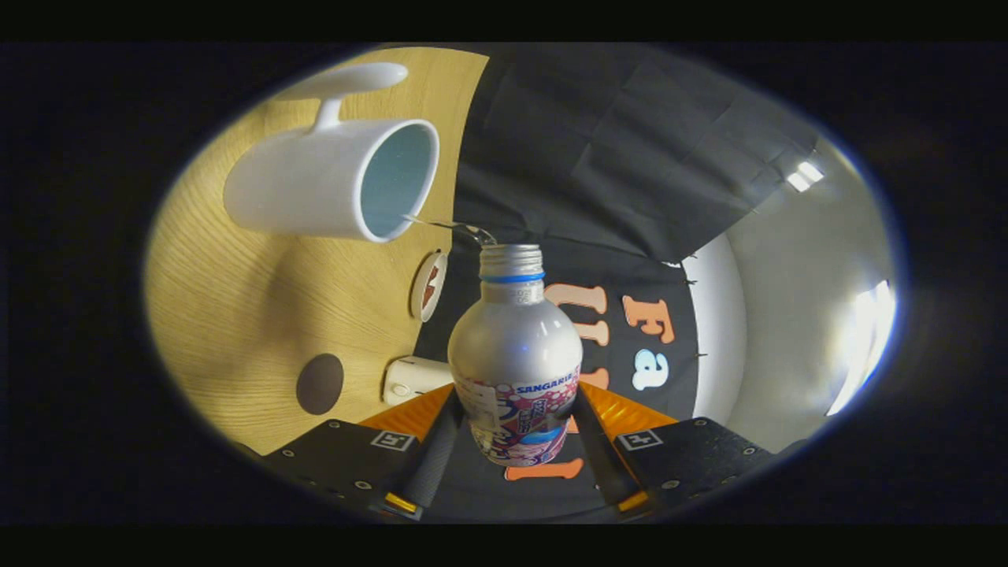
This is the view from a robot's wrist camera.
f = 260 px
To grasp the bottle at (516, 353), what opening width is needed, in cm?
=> 5.9 cm.
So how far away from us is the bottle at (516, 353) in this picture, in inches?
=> 3.9 in.
